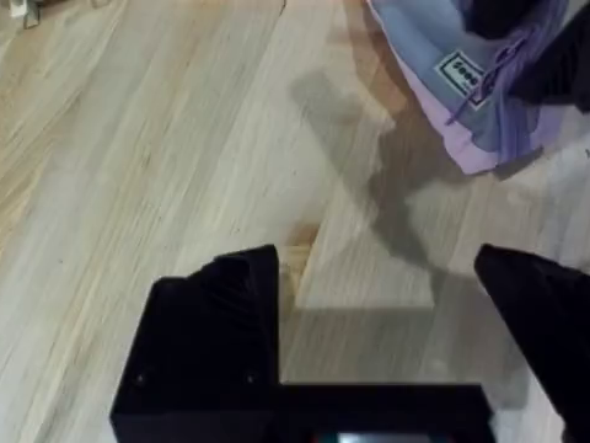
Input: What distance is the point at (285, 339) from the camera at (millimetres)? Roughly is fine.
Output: 303
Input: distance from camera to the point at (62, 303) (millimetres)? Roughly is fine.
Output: 325
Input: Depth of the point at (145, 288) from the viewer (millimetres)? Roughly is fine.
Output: 322
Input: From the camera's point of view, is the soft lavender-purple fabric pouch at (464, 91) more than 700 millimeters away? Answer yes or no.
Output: no
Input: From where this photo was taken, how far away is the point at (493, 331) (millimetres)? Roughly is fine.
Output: 293
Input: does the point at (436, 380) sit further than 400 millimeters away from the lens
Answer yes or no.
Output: no
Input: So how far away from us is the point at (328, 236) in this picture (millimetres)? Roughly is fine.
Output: 319
